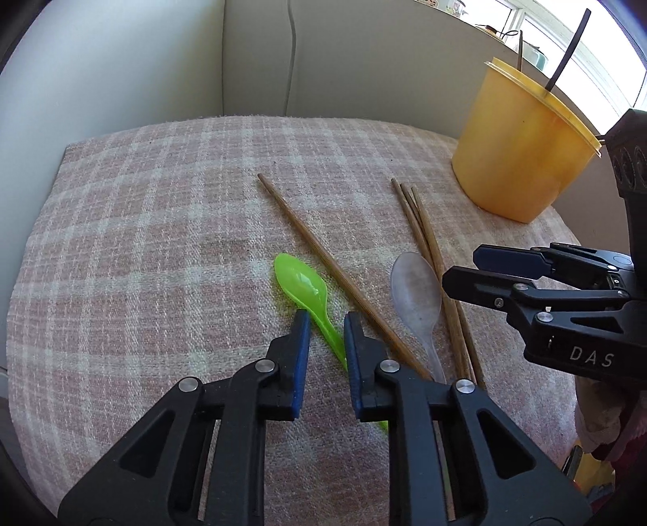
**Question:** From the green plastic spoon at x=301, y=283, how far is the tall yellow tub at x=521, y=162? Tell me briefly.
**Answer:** 21.0 centimetres or so.

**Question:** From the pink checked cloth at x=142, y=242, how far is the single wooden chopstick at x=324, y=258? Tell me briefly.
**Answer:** 11.7 centimetres or so.

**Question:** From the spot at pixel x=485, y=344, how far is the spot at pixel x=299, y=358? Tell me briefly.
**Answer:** 13.1 centimetres or so.

